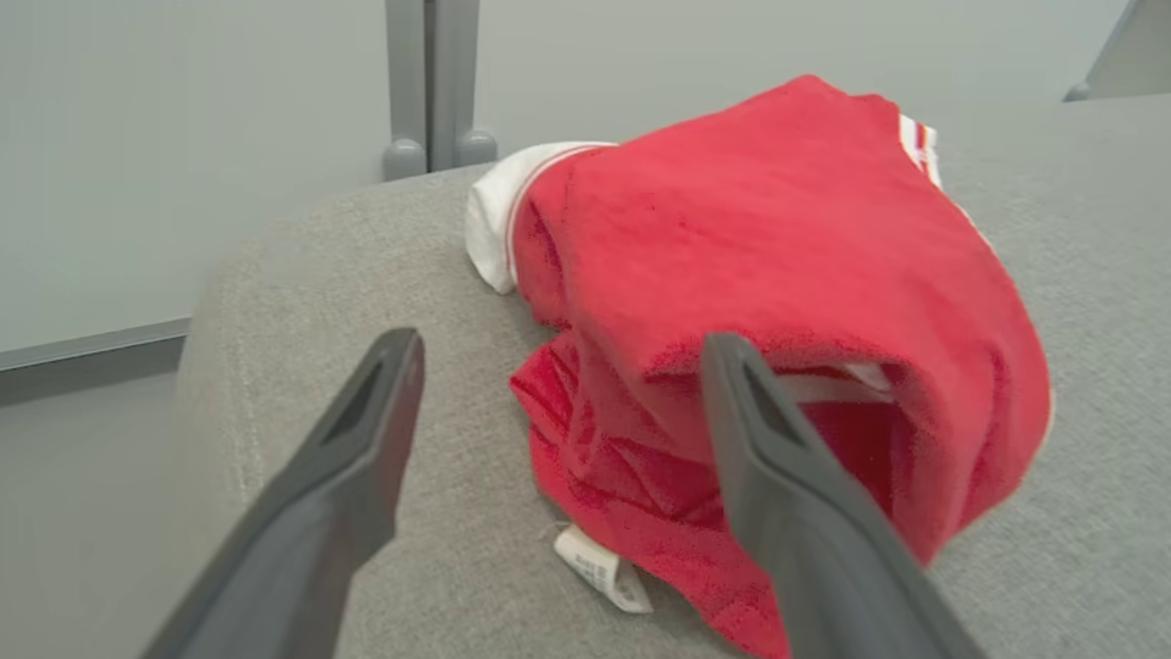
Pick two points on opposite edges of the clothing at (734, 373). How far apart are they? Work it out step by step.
True size ≈ 13.7 cm
Edge pixels: (536, 477), (986, 243)
Apparent size = √((986 - 536)² + (477 - 243)²) = 507 px
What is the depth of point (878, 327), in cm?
13.1
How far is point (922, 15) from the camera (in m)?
0.815
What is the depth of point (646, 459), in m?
0.182
